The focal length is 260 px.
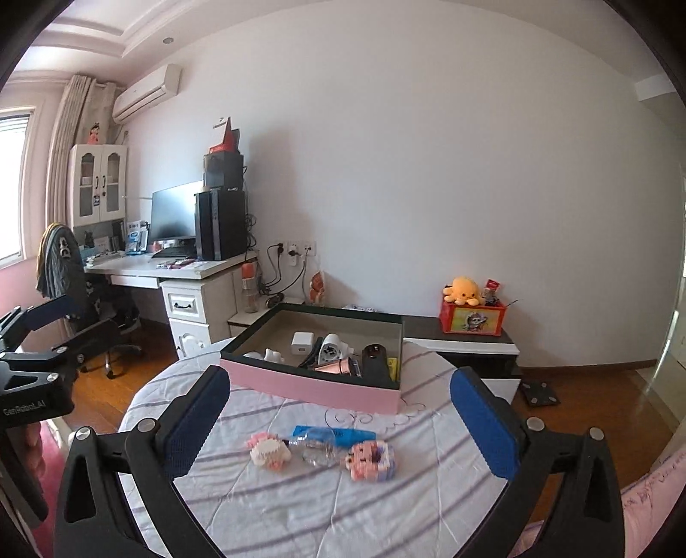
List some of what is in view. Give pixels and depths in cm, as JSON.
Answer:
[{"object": "white hair dryer", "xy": [332, 350], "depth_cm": 46.0}, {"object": "round table", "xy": [429, 485], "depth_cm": 21.8}, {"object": "white charger", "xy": [302, 344], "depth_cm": 48.1}, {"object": "black remote", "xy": [374, 359], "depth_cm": 43.1}]

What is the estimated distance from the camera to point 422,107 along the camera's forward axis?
44.65 inches

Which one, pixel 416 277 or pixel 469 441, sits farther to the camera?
pixel 416 277

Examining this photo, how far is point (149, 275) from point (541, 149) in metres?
2.31

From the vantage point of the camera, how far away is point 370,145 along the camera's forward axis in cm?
125.8

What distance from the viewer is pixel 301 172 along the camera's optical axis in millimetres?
1371

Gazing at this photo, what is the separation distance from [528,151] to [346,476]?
1.70 meters

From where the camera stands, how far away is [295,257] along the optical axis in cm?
150.6

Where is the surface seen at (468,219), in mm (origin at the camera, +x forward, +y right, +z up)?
(1264, 702, 399)

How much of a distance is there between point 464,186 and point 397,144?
427mm

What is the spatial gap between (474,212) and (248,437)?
1424 millimetres

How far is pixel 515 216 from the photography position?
1194 mm

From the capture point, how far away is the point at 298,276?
153.4 centimetres

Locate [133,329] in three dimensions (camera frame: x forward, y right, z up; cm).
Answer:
(177.1, -177.3, -30.8)

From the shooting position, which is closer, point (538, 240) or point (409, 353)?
point (409, 353)

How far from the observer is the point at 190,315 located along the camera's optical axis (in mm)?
1138

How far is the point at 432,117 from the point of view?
3.745ft

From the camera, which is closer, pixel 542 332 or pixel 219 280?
pixel 219 280
